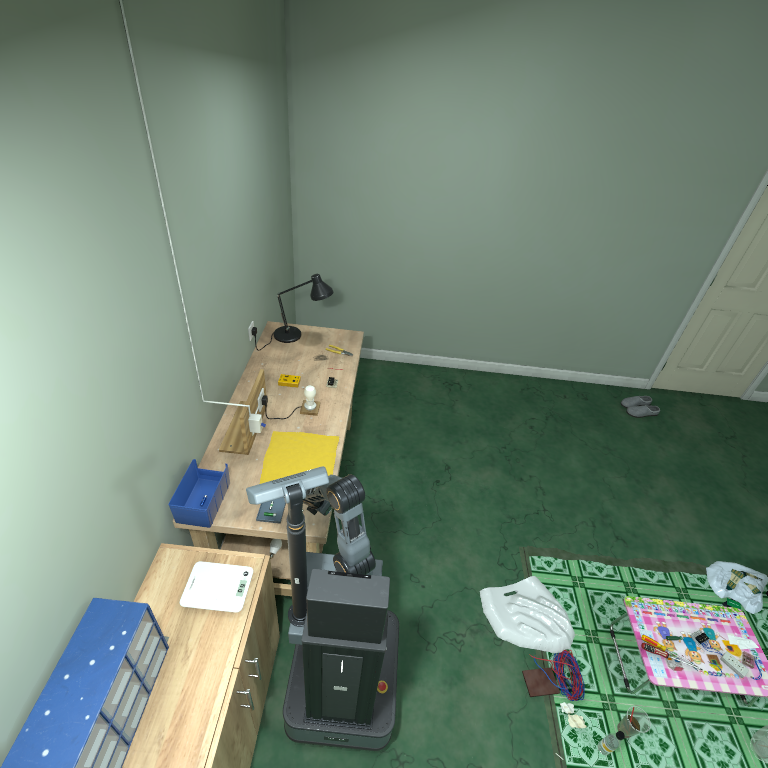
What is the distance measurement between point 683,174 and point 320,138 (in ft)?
7.713

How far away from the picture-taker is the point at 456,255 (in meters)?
3.562

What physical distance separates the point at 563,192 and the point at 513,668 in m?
2.867

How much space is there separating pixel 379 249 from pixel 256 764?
3.055 m

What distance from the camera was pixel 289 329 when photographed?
2.954 metres

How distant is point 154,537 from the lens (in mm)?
1793

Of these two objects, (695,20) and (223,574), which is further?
(695,20)

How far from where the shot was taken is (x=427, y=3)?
8.695 ft

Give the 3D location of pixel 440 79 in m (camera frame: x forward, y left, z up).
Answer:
(2.870, -0.336, 1.811)

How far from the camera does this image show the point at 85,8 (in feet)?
3.681

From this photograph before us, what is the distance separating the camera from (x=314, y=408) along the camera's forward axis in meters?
2.465

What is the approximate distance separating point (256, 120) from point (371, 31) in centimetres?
93.6

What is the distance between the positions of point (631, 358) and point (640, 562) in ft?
5.912

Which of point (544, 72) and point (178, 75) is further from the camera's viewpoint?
point (544, 72)

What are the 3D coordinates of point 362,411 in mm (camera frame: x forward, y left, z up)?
(3681, 164, -210)

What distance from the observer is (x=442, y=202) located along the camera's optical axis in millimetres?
3325

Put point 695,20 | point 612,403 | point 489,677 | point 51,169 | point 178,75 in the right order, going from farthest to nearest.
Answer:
point 612,403 > point 695,20 > point 489,677 > point 178,75 > point 51,169

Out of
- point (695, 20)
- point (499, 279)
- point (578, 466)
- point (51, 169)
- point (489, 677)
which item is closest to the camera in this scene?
point (51, 169)

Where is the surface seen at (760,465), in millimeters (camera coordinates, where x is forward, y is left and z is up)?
(3596, -2805, -607)

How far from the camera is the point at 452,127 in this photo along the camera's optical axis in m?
3.028

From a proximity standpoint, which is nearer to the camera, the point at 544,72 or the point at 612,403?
the point at 544,72

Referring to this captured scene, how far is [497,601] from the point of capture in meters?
2.577

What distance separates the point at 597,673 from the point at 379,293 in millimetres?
2793
